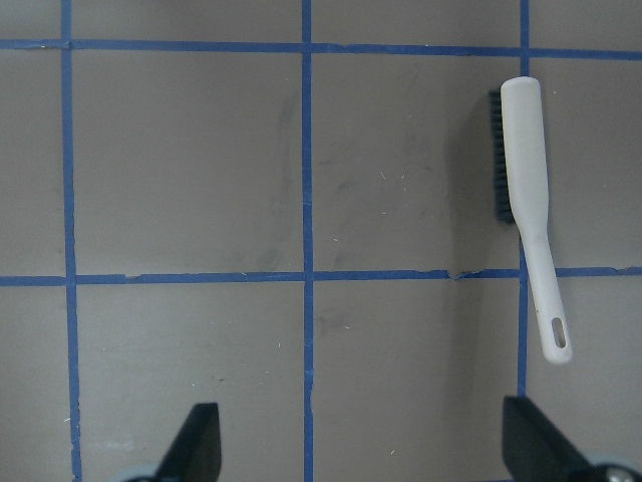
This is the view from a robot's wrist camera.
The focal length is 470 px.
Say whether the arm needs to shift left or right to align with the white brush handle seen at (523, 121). right
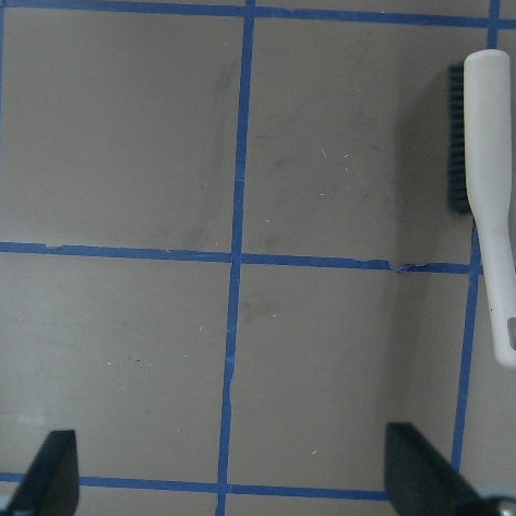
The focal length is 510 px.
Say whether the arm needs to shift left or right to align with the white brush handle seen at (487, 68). right
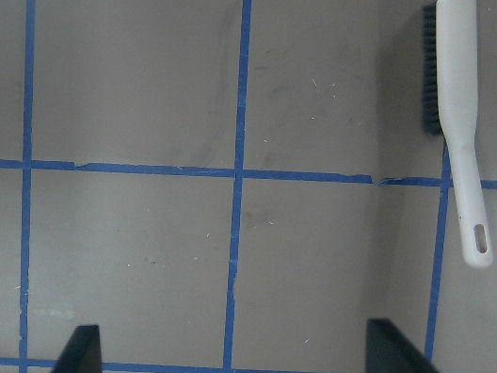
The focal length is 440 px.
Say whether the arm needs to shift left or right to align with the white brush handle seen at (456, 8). right
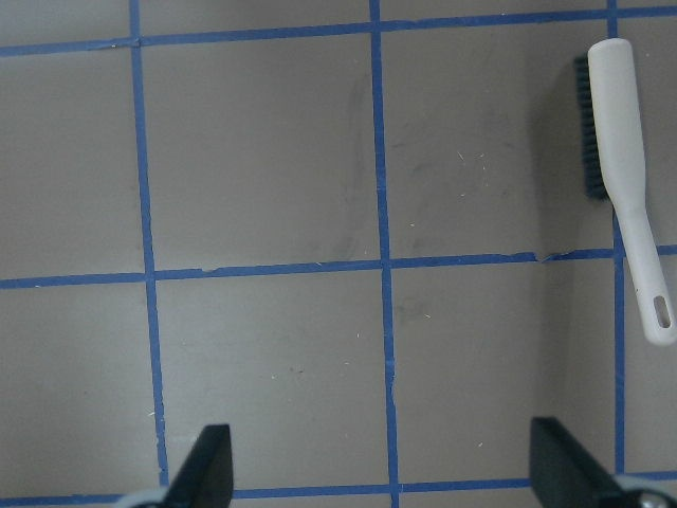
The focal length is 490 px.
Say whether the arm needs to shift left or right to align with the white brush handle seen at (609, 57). right
